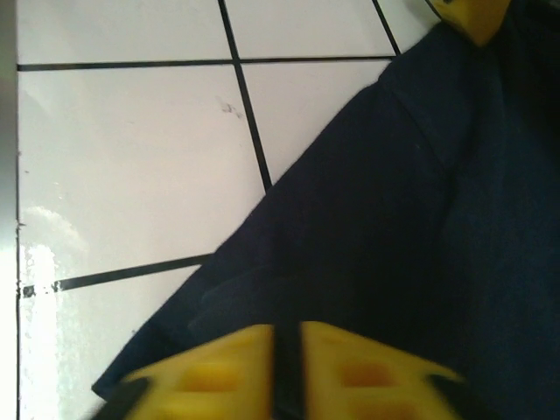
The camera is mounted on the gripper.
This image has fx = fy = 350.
Okay, how far behind point (x=377, y=337) does point (x=165, y=108) sit? Answer in inches.

0.8

Report the depth value at point (x=165, y=62). Answer in inches.

6.7

Point (x=477, y=297) from point (x=377, y=337), distance? Answer in inches.

2.1

